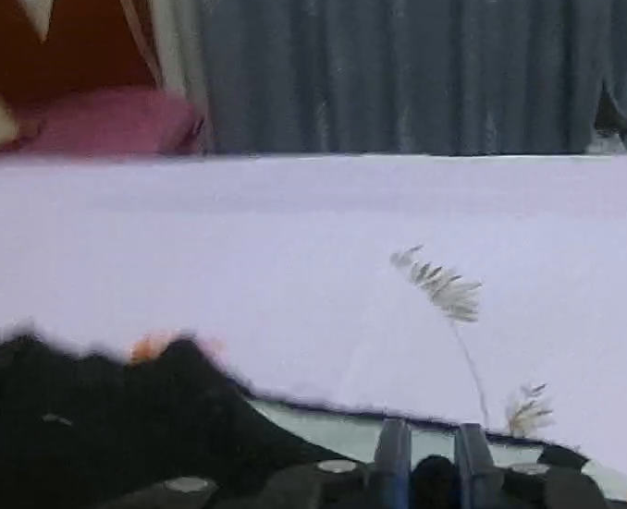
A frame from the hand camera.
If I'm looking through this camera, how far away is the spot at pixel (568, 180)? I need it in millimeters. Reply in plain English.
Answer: The spot at pixel (568, 180) sits 375 mm from the camera.
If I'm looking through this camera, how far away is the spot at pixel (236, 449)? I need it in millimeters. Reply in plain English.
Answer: The spot at pixel (236, 449) sits 207 mm from the camera.
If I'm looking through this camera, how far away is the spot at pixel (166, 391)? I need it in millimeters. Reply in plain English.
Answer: The spot at pixel (166, 391) sits 248 mm from the camera.
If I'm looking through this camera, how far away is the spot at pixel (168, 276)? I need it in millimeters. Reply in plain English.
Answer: The spot at pixel (168, 276) sits 340 mm from the camera.
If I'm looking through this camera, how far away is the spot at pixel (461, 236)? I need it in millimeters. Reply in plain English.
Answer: The spot at pixel (461, 236) sits 336 mm from the camera.
